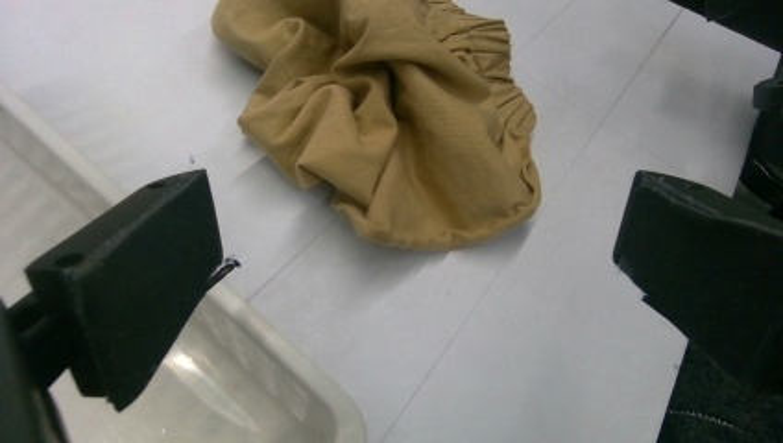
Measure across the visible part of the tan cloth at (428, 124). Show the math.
Actual size ≈ 19.2 cm
Opposite edges: (240, 124), (534, 124)
Size in the image = 534 − 240 = 294 px
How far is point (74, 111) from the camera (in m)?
0.243
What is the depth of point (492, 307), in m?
0.222
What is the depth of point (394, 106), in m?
0.235
